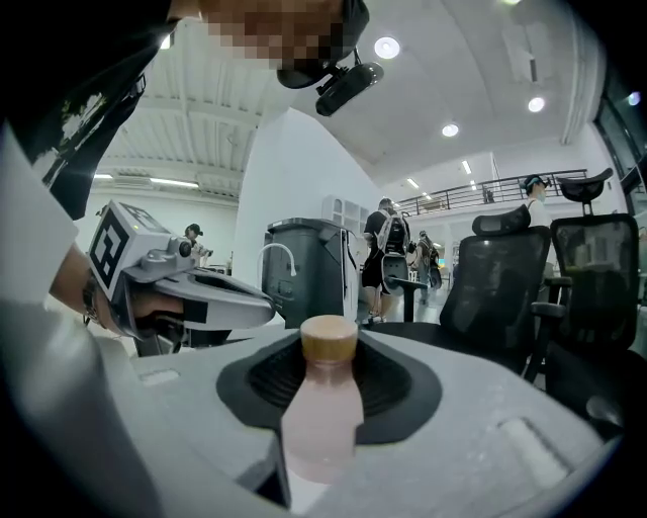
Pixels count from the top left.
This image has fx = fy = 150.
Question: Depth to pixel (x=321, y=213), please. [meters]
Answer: 2.525

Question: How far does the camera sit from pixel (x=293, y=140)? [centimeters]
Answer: 213.3

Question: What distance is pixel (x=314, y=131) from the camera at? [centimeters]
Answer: 244.5

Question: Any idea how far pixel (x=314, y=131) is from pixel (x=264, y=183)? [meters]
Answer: 2.185

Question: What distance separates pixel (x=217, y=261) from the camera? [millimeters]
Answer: 3685

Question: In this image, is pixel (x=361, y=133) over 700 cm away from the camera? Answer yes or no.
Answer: no

